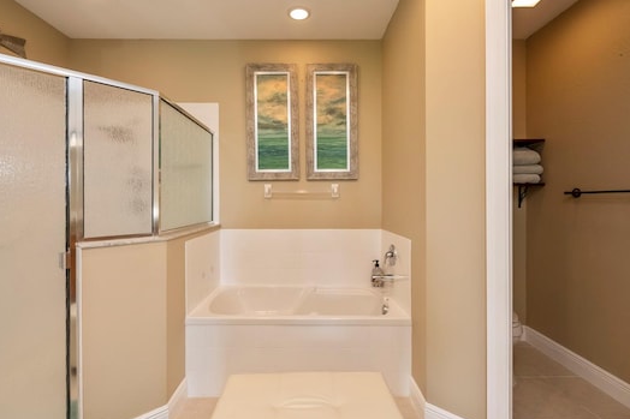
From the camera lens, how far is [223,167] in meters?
2.56

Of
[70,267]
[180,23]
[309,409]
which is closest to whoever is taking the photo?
[309,409]

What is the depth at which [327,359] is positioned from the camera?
1895mm

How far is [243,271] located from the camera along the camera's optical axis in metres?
2.60

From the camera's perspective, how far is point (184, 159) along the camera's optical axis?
6.75 ft

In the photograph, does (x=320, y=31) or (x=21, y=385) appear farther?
(x=320, y=31)

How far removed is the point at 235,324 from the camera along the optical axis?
1.86m

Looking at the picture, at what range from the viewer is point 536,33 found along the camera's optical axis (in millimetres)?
2458

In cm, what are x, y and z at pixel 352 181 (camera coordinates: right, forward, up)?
(33, 262, 25)

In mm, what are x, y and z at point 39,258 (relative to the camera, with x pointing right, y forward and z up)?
(-1226, 1275, -216)

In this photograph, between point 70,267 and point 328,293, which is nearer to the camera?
point 70,267

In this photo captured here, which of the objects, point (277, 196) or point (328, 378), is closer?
point (328, 378)

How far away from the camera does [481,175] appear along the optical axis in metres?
1.48

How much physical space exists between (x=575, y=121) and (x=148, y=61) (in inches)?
133

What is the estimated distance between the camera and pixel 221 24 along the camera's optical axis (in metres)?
2.25

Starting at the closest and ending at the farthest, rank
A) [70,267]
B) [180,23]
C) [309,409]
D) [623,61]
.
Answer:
1. [309,409]
2. [70,267]
3. [623,61]
4. [180,23]

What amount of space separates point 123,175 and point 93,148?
0.62ft

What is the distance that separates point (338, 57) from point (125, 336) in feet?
8.25

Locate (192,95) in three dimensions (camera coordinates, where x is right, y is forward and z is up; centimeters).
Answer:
(-107, 250, 100)

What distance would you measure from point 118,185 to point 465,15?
1.97 m

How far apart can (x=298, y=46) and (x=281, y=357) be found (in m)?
2.42

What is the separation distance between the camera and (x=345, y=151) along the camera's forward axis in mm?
2581

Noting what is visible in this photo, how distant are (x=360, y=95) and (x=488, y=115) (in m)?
1.35
